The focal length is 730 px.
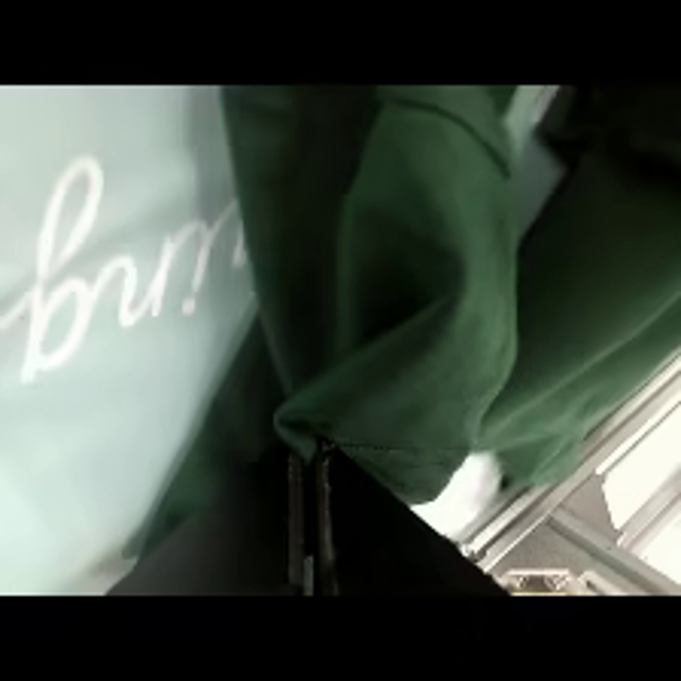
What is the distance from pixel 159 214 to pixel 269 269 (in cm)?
2.9

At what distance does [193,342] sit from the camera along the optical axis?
7.16 inches

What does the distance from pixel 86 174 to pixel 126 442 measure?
0.223ft

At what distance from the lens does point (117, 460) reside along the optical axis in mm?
182

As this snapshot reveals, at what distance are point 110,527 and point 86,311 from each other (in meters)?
0.063

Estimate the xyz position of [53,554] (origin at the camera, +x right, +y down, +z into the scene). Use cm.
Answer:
(-6.6, 5.1, 18.2)

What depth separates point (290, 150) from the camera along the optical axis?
163 mm

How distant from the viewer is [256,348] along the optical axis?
0.641ft

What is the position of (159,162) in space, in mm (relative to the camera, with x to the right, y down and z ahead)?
(-33, -40, 155)

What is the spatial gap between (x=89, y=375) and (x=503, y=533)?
26.0cm

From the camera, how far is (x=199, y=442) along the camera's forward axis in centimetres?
19.8

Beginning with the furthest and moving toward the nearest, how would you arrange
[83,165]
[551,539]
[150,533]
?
1. [551,539]
2. [150,533]
3. [83,165]

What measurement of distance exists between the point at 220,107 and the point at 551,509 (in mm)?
305

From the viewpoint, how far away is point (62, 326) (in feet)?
0.514

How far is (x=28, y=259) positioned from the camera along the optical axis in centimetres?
14.6

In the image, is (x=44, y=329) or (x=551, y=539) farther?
(x=551, y=539)

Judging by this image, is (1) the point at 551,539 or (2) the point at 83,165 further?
(1) the point at 551,539

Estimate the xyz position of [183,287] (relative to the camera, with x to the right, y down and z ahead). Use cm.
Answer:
(-3.2, -1.5, 17.3)

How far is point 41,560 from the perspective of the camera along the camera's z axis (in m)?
0.181

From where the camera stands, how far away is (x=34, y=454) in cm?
16.6

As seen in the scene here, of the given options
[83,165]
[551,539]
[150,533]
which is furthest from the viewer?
[551,539]

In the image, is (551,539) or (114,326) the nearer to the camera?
(114,326)
